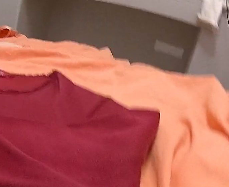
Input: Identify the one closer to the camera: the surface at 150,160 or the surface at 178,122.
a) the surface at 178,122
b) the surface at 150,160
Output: b
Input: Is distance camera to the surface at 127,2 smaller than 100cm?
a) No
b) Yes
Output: a
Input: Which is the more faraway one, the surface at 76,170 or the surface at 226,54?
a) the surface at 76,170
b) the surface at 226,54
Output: b
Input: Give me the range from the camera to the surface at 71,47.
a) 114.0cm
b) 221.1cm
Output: a
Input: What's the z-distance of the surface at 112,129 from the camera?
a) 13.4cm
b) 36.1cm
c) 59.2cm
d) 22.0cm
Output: d
